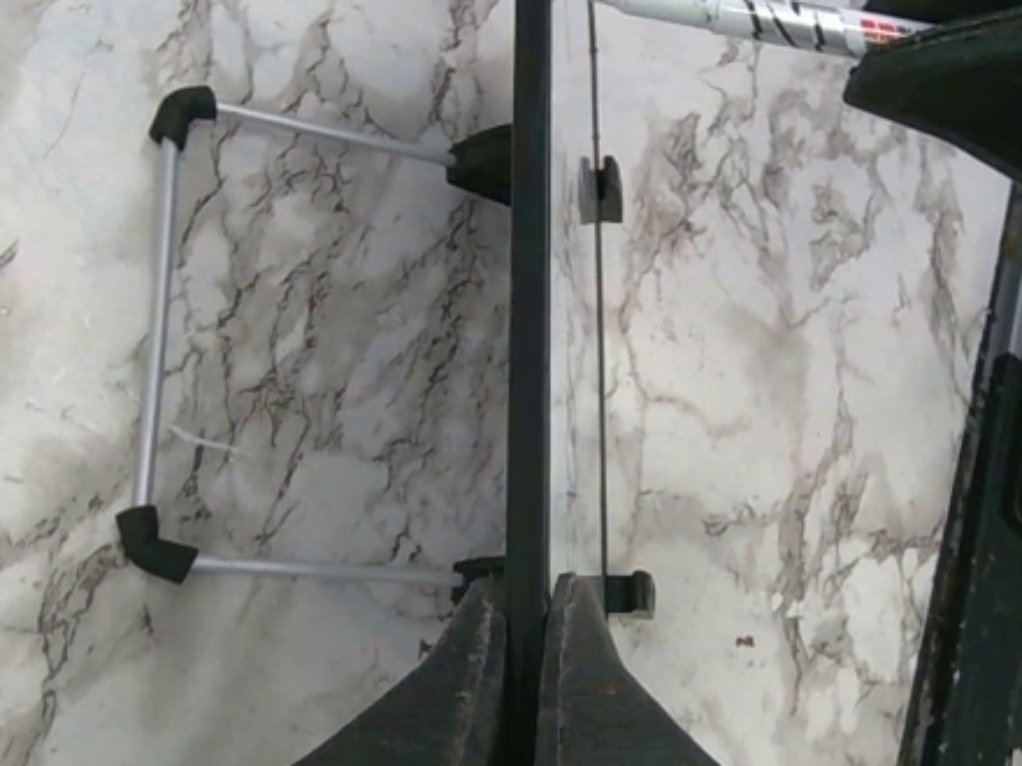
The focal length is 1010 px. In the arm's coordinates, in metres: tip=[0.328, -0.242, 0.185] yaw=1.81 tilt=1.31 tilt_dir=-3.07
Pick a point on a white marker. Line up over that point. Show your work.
White marker: at (756, 17)
Spot straight below the gripper: (245, 741)
Error right in the picture ≈ 0.053 m
Error up in the picture ≈ 0.141 m
Picture right, in the arm's axes = (cos(yaw), sin(yaw)) = (cos(1.81), sin(1.81)) = (-0.237, 0.972)
Picture up, in the arm's axes = (-sin(yaw), cos(yaw)) = (-0.972, -0.237)
Move = error right × picture right + error up × picture up = 0.053 × (-0.237, 0.972) + 0.141 × (-0.972, -0.237) = (-0.150, 0.018) m
Goal = tip + move = (0.328, -0.242) + (-0.150, 0.018) = (0.178, -0.224) m
Length of the move = √((-0.150)² + 0.018²) = 0.151 m
Lined up already (within 0.02 m)? 0.151 ≥ 0.02, so no
